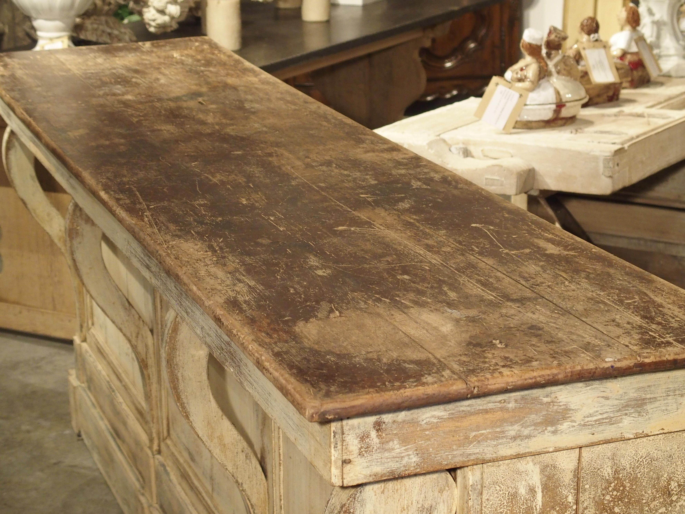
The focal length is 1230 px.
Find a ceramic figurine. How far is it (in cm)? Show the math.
Pixel: (544, 87)
Edges: (523, 32), (560, 126)
Span in the image = sqrt((560 - 523)^2 + (126 - 32)^2) = 101 px
Actual span ≈ 23.6 cm
Depth = focal length * actual span / span in the image = 1230 * 23.6 / 101 = 287.4 cm
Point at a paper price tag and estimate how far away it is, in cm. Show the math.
Pixel: (501, 104)
Edges: (493, 126), (510, 82)
Span in the image = sqrt((510 - 493)^2 + (126 - 82)^2) = 47 px
Actual span ≈ 11.1 cm
Depth = focal length * actual span / span in the image = 1230 * 11.1 / 47 = 290.5 cm
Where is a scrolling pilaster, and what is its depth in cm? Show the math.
Pixel: (111, 296)
Edges: (70, 205), (156, 446)
Span in the image = sqrt((156 - 70)^2 + (446 - 205)^2) = 256 px
Actual span ≈ 50.3 cm
Depth = focal length * actual span / span in the image = 1230 * 50.3 / 256 = 241.7 cm
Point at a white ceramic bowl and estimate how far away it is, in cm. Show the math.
Pixel: (551, 110)
Edges: (518, 116), (588, 99)
Span in the image = sqrt((588 - 518)^2 + (116 - 99)^2) = 72 px
Actual span ≈ 16.8 cm
Depth = focal length * actual span / span in the image = 1230 * 16.8 / 72 = 287.0 cm
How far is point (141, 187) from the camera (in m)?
2.033
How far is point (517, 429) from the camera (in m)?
1.698
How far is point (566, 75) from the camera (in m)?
2.963
